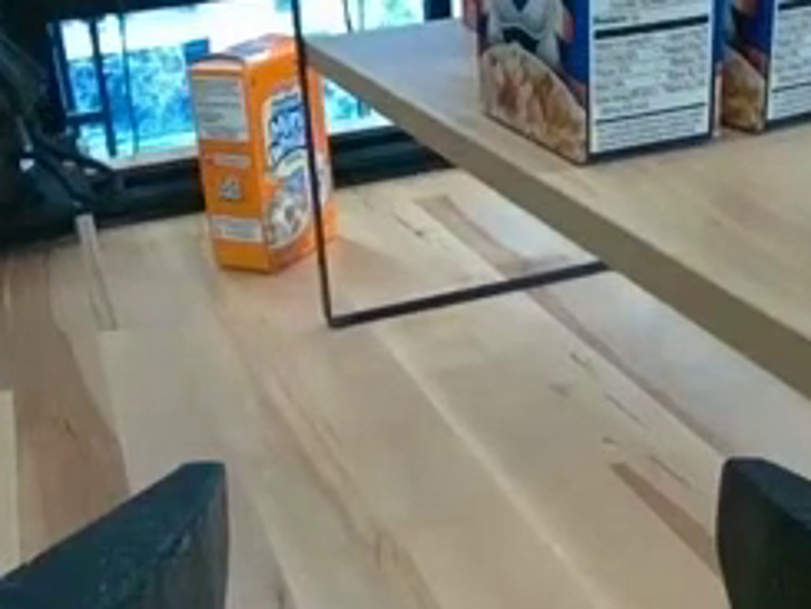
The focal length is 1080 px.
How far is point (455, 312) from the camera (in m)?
0.565
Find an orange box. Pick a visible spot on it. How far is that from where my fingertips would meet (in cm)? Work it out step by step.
Where the fingertips would meet: pixel (485, 503), depth ≈ 10.9 cm
Orange box: pixel (243, 81), depth ≈ 58.8 cm
Forward = object depth - fingertip depth = 58.8 - 10.9 = 47.9 cm
Right of the fingertips ≈ -8.6 cm
Down from the fingertips ≈ -15.0 cm
Distance = sqrt(forward^2 + right^2 + down^2) = sqrt(47.9^2 + (-8.6)^2 + (-15.0)^2) = 50.9 cm
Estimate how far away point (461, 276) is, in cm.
61.2
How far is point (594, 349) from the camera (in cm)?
51.7
